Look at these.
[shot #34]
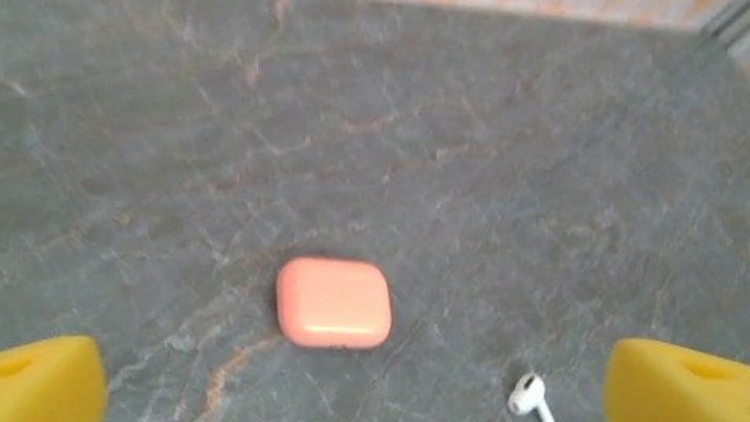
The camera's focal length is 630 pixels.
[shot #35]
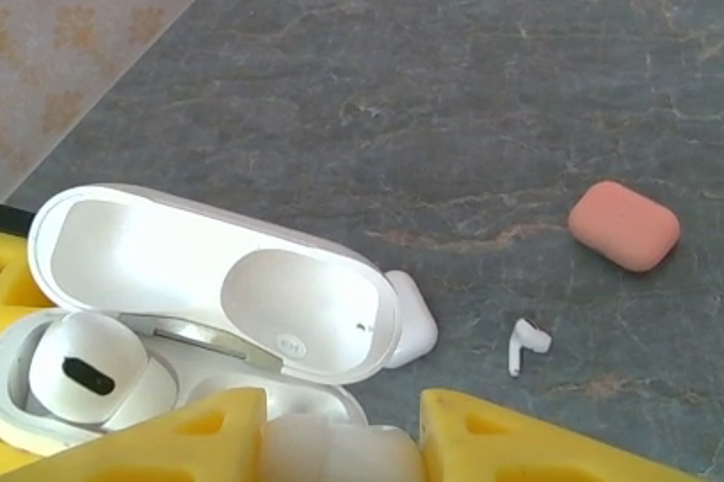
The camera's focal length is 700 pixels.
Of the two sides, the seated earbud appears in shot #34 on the right.
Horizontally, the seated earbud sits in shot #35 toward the left.
